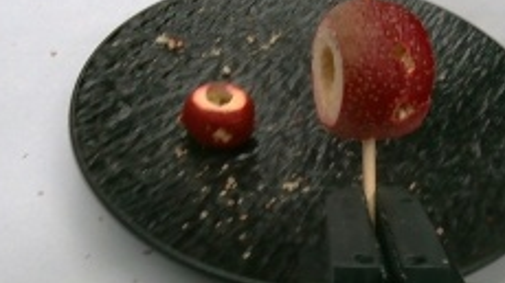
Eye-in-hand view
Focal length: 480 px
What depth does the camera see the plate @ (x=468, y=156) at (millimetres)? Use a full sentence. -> Along the camera's viewing axis, the plate @ (x=468, y=156) is 206 millimetres out.
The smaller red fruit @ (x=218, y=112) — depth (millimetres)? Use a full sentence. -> Seen from the camera, the smaller red fruit @ (x=218, y=112) lies at a depth of 187 millimetres.
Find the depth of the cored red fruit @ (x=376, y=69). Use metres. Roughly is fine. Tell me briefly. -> The cored red fruit @ (x=376, y=69) sits 0.08 metres from the camera.
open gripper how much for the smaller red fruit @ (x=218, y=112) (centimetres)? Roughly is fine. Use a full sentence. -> The breadth of the smaller red fruit @ (x=218, y=112) is about 3 centimetres.
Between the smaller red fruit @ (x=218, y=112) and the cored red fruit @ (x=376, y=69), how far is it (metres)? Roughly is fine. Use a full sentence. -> The vector from the cored red fruit @ (x=376, y=69) to the smaller red fruit @ (x=218, y=112) has a length of 0.12 metres.
